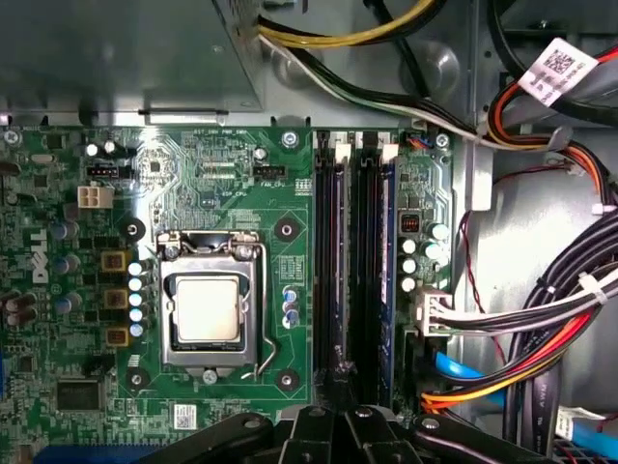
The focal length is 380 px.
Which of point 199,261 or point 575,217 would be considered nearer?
point 199,261

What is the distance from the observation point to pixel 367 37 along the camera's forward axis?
0.147 metres

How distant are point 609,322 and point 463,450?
0.181 metres

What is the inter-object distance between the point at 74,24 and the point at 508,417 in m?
0.194

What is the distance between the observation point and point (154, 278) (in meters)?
0.186

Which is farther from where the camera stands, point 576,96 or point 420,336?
point 420,336

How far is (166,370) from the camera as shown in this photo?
0.626 ft

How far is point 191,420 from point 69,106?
16.6cm

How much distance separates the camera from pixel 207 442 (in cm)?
8.9

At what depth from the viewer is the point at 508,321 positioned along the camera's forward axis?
14.4 centimetres

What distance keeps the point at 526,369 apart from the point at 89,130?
0.708 ft

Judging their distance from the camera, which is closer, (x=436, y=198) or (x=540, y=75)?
(x=540, y=75)

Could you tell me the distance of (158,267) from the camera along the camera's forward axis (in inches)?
7.16

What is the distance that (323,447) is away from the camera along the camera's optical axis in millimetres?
85

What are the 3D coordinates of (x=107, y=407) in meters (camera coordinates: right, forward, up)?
(-0.101, 0.192, -0.086)

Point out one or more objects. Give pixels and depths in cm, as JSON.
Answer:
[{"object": "green motherboard", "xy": [242, 165], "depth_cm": 18.4}, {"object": "silver square processor socket", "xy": [205, 307], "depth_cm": 18.3}]

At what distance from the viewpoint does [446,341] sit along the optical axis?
0.606 ft

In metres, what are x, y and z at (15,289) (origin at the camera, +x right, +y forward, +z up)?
(-0.144, 0.186, -0.026)
